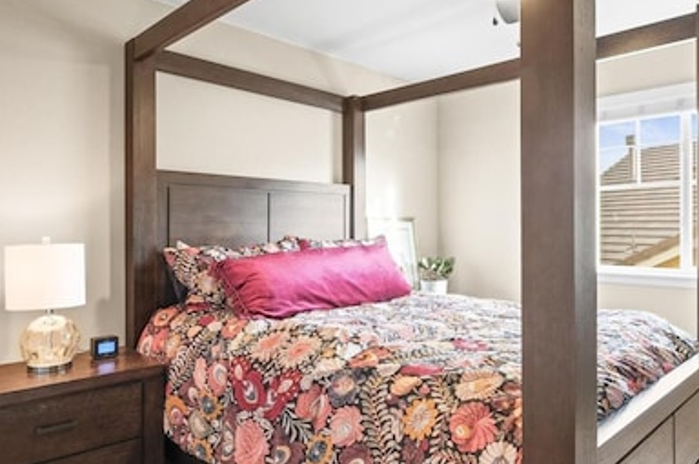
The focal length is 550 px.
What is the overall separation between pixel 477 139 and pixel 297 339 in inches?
123

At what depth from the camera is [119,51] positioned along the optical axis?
2.93 m

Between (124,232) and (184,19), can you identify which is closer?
(184,19)

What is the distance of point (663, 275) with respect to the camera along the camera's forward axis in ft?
11.9

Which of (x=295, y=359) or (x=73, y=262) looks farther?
(x=73, y=262)

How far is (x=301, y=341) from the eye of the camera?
6.68ft

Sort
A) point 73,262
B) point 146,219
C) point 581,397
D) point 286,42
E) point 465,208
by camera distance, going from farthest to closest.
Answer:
point 465,208, point 286,42, point 146,219, point 73,262, point 581,397

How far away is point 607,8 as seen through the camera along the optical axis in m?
3.16

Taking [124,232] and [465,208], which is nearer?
[124,232]

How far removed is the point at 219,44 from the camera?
338cm

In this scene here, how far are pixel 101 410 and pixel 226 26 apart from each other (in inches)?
91.1

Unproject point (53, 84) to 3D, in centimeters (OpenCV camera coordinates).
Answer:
(-143, -71, 271)

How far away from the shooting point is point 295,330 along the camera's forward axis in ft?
7.06

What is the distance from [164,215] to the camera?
2991mm

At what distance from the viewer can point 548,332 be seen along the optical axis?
120cm

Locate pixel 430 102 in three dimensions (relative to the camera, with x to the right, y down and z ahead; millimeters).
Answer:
(723, -1146, 4881)

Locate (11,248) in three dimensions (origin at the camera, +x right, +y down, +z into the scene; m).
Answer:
(-1.33, 0.06, 2.21)

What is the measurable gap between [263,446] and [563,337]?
1.19 metres

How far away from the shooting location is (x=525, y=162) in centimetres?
125

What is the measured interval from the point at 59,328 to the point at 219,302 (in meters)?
0.68

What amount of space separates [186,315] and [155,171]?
805 mm

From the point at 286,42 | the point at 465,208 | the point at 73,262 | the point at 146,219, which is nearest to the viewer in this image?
the point at 73,262

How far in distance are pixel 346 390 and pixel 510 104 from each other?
3374 millimetres
